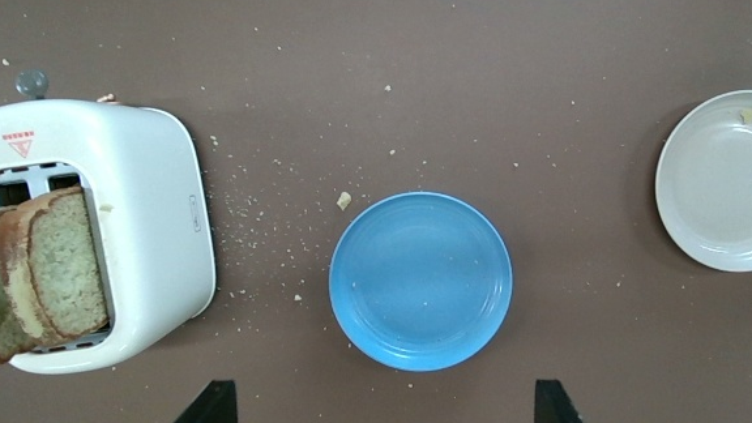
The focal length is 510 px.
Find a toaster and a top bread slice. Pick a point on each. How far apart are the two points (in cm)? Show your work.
Toaster: pixel (132, 158), depth ≈ 41.5 cm
Top bread slice: pixel (51, 278), depth ≈ 35.2 cm
Offset in the image plane ≈ 9.2 cm
Depth offset = 41.5 - 35.2 = 6.3 cm
Straight-line distance = √(offset in the image plane² + depth offset²) = √(9.2² + 6.3²) = 11.2 cm
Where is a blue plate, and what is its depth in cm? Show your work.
Location: (419, 285)
Opposite edges: (356, 345), (483, 218)
Apparent span = √((483 - 356)² + (345 - 218)²) = 180 px
Physical span ≈ 19.6 cm
Depth = focal length · physical span / apparent span = 510 · 19.6 / 180 = 55.5 cm
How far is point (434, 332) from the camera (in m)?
0.566
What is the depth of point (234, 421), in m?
0.149
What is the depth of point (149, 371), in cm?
57.0
